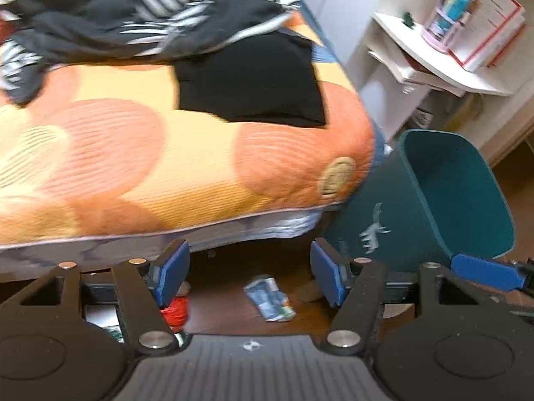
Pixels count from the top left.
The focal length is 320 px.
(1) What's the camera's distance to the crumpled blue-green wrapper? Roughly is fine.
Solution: 689 millimetres
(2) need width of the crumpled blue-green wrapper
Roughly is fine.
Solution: 72 millimetres
